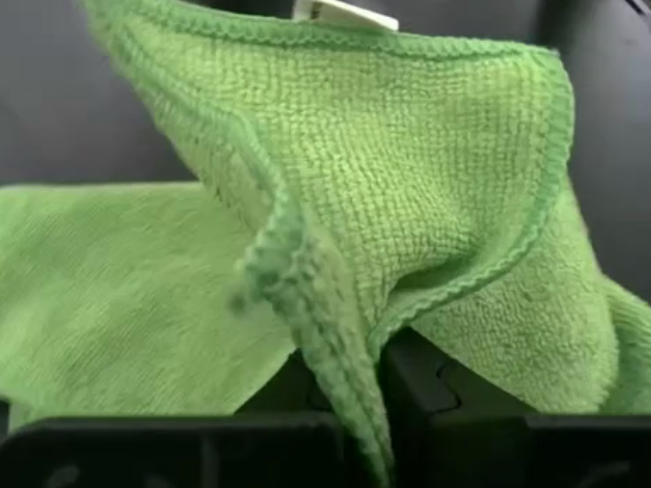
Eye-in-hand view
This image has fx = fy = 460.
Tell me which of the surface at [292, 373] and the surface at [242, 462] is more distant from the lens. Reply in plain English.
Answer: The surface at [292, 373] is deeper.
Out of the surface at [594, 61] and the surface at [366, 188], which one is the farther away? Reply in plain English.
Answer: The surface at [594, 61] is further away.
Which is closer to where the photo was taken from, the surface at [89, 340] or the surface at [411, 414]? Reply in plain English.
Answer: The surface at [411, 414] sits closer.
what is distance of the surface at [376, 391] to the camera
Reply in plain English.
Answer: It's 7.3 centimetres away.
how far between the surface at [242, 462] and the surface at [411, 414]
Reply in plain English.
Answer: The distance is about 3.5 centimetres.
